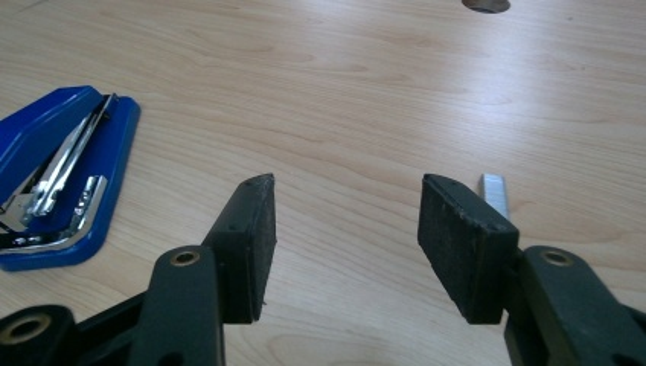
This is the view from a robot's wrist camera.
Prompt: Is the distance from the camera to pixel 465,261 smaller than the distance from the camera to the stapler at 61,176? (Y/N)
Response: Y

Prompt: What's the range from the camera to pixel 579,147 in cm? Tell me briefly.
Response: Maybe 22.4 centimetres.

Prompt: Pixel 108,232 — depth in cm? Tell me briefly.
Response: Estimated at 19.4 centimetres.

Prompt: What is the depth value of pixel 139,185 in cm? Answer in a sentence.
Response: I'd estimate 21.5 centimetres.

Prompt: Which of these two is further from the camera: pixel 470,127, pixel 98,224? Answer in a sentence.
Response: Pixel 470,127, it's more distant.

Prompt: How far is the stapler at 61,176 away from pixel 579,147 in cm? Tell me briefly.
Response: About 32.9 centimetres apart.

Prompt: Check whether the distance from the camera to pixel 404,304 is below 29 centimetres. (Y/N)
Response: Y

